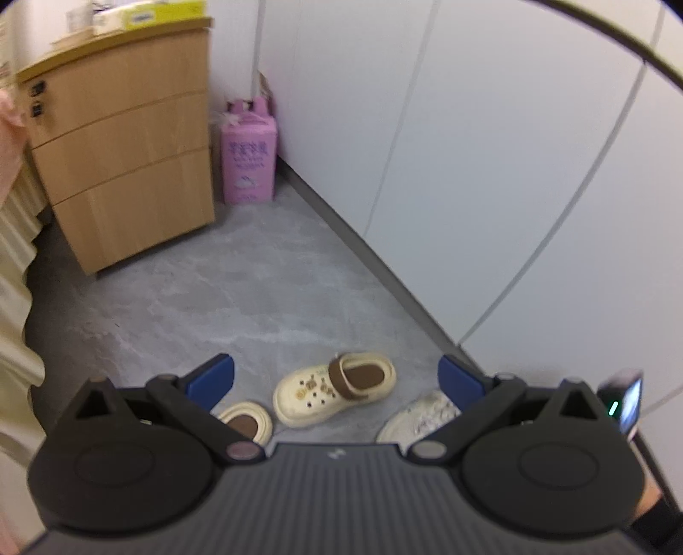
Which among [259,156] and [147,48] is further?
[259,156]

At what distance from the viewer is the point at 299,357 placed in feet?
2.165

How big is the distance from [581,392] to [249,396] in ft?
1.985

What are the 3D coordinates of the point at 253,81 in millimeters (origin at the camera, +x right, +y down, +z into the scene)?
(-291, -672, 870)

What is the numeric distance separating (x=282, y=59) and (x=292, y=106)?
5.89 inches

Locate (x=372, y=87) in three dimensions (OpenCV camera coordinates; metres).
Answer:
(0.060, -0.372, 0.517)

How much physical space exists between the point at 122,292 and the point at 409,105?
0.786 metres

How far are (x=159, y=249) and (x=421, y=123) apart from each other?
747 mm

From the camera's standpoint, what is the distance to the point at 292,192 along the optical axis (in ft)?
3.363

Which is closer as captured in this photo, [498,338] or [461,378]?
[461,378]

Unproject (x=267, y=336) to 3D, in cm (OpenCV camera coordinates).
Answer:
(-16.2, 11.7, 68.0)

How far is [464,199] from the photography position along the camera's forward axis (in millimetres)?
465

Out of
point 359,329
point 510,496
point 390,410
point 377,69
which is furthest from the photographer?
point 359,329

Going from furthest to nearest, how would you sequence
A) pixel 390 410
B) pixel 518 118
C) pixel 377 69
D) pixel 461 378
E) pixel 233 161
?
pixel 233 161
pixel 390 410
pixel 377 69
pixel 518 118
pixel 461 378

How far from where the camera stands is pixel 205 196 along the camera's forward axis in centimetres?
78.9

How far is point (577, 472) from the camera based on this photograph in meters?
0.041

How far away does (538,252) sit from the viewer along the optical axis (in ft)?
1.273

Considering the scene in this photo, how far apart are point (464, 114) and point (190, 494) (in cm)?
50.6

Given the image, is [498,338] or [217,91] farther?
[217,91]

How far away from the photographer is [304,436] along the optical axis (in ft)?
1.804

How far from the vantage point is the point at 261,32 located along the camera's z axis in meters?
0.727

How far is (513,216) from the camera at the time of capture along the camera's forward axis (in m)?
0.403

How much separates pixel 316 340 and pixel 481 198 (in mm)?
451
